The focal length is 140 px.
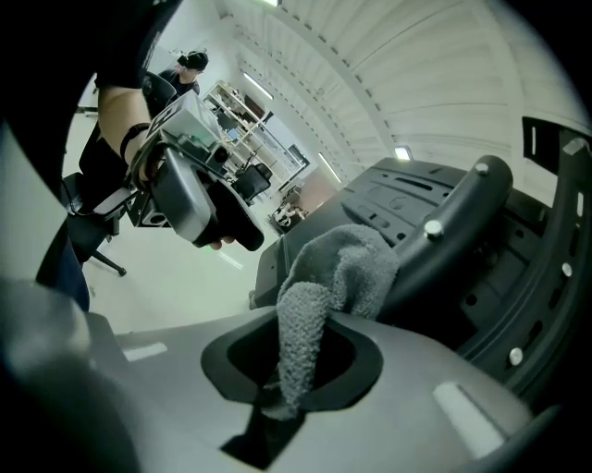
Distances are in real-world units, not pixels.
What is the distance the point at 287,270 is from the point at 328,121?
365.1 centimetres

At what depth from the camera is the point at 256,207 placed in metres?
3.97

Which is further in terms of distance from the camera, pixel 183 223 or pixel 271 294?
pixel 271 294

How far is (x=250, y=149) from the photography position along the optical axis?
4029 mm

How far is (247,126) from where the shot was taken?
3.61m

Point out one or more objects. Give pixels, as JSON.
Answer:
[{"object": "cloth", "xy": [342, 262]}, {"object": "stand", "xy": [462, 222]}]

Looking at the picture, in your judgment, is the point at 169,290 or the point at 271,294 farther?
the point at 169,290

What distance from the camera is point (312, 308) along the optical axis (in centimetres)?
7.9

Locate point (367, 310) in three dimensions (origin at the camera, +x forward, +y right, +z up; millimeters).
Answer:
(88, 52, -54)

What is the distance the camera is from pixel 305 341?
7.2 centimetres

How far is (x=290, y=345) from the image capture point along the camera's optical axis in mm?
72

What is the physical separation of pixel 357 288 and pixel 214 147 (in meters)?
0.20

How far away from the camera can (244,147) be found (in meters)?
3.98

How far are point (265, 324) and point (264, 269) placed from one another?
413mm

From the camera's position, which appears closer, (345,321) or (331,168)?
(345,321)

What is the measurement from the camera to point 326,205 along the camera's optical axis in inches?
21.97

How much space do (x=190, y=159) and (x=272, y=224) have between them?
13.259ft

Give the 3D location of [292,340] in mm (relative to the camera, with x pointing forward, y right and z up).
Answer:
(73, -2, -63)
